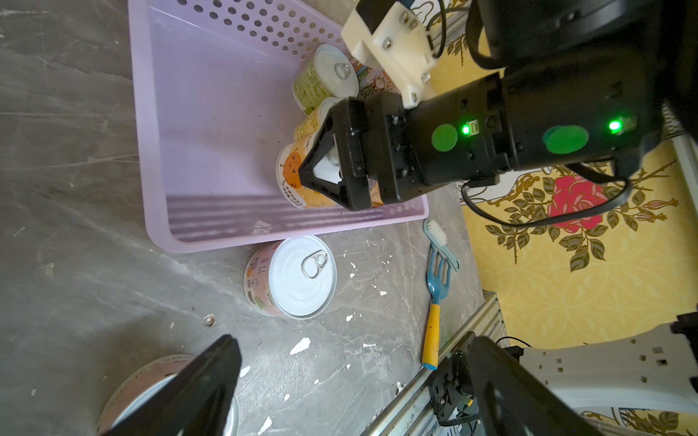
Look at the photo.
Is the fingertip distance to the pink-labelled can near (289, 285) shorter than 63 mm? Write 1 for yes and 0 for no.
0
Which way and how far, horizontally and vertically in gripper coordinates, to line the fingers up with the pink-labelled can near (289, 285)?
left 56 mm and down 70 mm
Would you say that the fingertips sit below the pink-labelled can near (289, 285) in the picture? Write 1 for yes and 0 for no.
1
